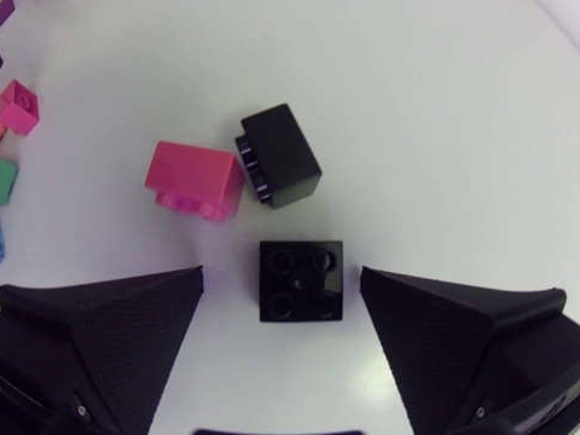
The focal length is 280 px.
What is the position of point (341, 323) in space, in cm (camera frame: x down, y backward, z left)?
(4.7, -11.6, -2.3)

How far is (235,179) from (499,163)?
152 millimetres

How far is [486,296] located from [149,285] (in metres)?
0.09

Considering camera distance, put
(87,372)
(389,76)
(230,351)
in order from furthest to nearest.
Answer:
(389,76) > (230,351) > (87,372)

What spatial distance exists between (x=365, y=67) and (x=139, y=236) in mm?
150

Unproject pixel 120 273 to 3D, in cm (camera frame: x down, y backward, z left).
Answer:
(2.9, -11.5, 8.3)

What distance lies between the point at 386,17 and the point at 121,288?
20.7 centimetres

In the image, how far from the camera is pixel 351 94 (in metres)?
0.13

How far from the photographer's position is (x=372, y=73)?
134mm

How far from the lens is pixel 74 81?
0.428 ft

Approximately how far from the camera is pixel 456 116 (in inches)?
5.22

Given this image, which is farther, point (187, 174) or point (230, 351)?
point (230, 351)

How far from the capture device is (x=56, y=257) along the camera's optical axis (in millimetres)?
114

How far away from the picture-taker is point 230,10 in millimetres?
140

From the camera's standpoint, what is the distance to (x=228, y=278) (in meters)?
0.12

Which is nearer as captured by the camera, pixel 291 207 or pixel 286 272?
pixel 286 272

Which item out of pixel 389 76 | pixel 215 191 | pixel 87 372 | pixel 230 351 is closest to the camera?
pixel 87 372

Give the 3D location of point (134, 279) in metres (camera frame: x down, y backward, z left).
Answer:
(0.020, -0.074, 0.048)

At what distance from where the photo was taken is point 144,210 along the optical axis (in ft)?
0.39

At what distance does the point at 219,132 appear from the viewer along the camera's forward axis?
12.7 cm

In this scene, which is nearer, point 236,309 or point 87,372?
point 87,372

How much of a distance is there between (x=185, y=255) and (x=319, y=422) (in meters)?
0.10

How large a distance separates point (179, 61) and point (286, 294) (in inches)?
5.48
